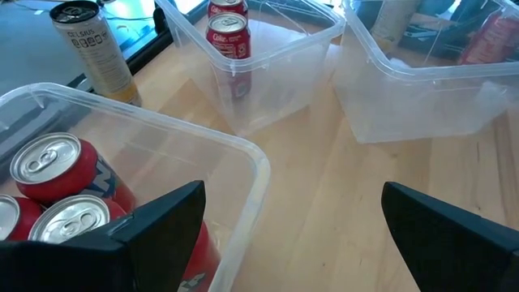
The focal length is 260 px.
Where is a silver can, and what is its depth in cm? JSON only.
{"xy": [79, 23], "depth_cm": 30.5}
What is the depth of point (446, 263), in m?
0.072
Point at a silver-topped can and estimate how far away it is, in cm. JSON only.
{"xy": [82, 212], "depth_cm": 19.9}
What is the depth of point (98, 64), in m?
0.347
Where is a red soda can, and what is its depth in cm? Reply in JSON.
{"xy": [60, 169], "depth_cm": 21.9}
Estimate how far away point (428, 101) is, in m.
0.337
